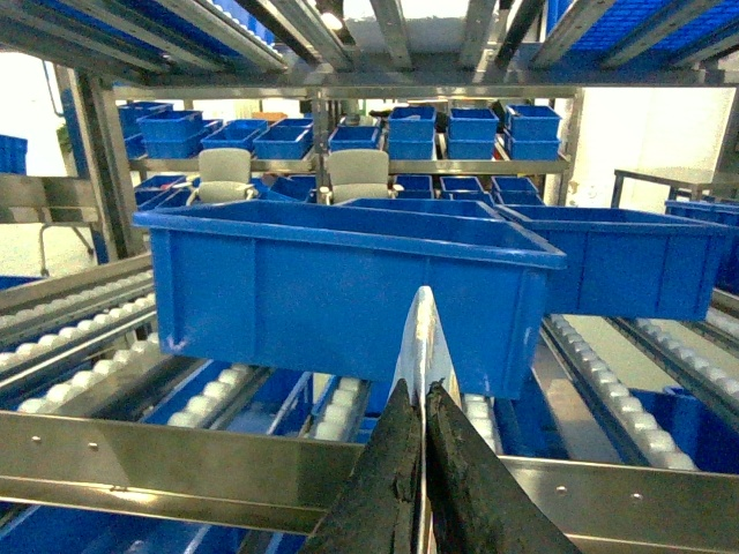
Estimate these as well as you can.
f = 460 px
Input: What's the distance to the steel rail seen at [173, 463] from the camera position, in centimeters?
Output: 42.1 cm
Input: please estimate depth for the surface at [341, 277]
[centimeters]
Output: 50.5 cm
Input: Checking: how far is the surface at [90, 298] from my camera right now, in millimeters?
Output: 924 mm
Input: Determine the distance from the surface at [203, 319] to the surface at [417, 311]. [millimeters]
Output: 475 mm
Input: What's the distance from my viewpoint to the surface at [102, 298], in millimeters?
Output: 950 mm
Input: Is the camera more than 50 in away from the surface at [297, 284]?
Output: No
